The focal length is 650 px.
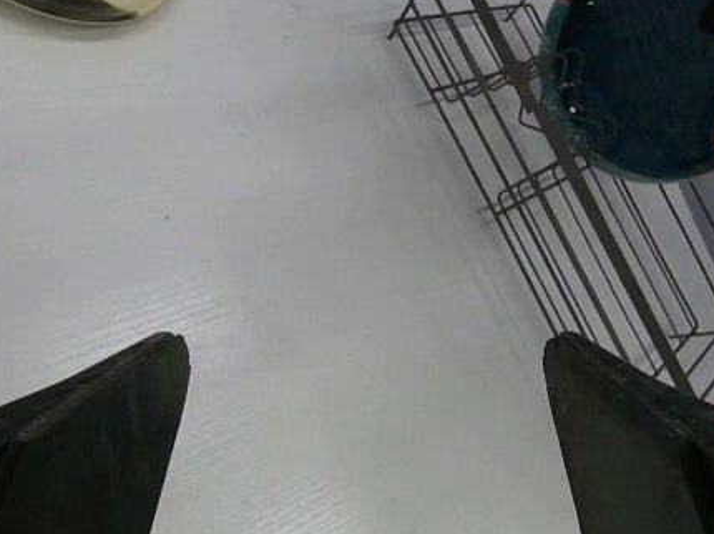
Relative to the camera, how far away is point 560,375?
136mm

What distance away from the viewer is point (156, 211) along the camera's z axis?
0.364m

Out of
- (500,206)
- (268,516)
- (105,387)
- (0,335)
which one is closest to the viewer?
(105,387)

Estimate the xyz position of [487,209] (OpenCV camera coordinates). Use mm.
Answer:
(107, -47, 528)

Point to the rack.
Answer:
(603,242)

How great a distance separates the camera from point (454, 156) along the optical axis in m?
0.525

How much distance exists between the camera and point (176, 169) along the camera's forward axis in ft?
1.242

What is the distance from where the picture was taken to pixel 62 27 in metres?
0.366

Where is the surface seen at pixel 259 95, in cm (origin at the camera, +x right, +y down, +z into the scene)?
(-6.3, -11.3, 43.1)

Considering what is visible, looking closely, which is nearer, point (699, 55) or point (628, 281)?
point (628, 281)

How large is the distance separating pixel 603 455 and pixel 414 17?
1.663 feet

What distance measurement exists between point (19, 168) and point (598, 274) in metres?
0.467

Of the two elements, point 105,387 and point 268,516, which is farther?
point 268,516

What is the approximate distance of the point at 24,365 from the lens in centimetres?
30.3

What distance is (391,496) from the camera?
1.282 ft

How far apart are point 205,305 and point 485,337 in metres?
0.217

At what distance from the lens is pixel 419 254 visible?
469 millimetres

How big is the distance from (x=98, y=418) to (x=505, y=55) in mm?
378
